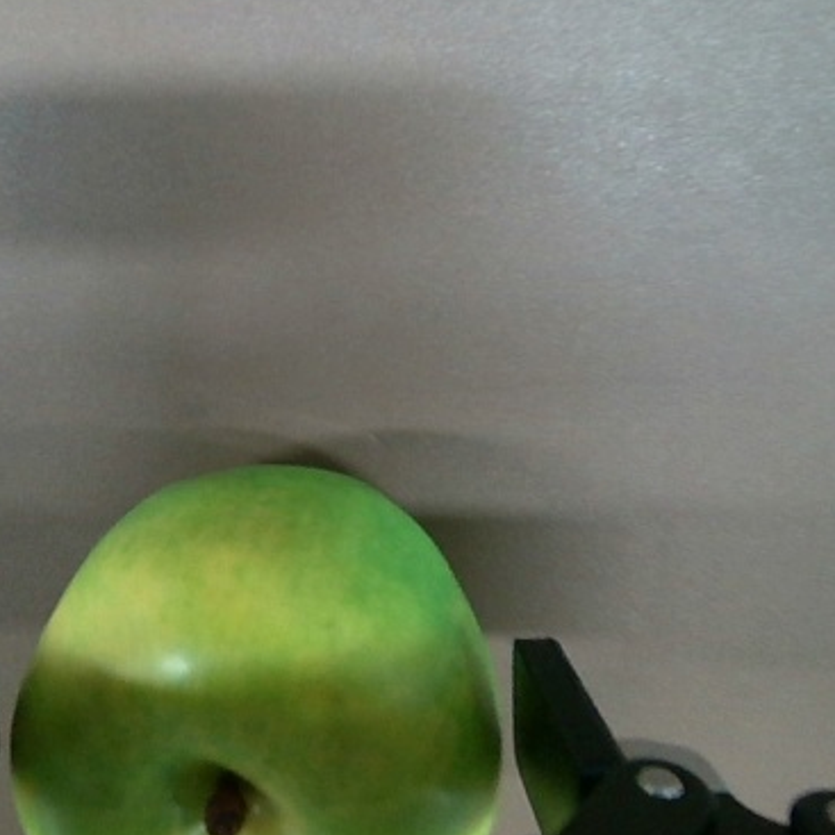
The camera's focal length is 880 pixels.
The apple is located 0.04 metres from the end effector's fingertips.
